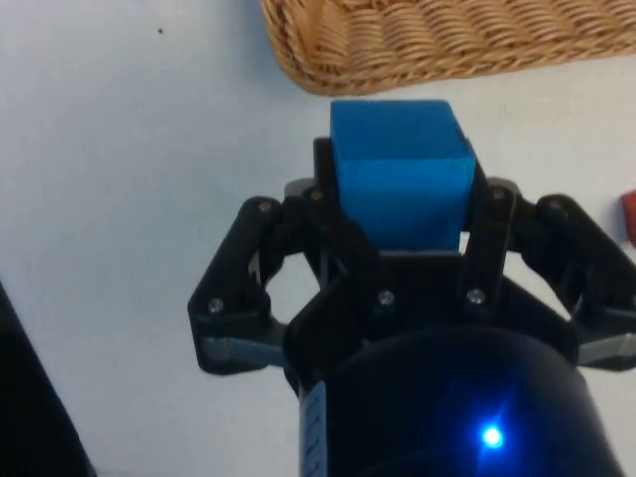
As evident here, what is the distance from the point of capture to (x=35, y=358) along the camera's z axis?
1.770ft

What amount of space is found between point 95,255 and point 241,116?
168 millimetres

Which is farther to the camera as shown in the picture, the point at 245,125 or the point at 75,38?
the point at 245,125

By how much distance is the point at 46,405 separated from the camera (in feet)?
1.888

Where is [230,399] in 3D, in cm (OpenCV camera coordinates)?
(-8.6, 14.5, 58.2)

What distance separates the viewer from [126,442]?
0.614 meters

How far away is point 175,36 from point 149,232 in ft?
0.500

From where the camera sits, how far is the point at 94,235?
18.19 inches

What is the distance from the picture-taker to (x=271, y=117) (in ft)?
1.344

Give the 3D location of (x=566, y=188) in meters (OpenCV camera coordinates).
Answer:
(0.184, -0.045, 0.453)

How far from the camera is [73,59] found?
38.1 cm

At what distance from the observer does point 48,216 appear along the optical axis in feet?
1.477

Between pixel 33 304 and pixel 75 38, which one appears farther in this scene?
pixel 33 304

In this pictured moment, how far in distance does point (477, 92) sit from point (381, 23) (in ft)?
0.301

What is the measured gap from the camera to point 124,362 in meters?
0.546

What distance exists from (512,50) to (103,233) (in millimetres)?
314

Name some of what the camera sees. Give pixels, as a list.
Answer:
- blue cube [399,171]

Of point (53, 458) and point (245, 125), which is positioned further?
point (53, 458)
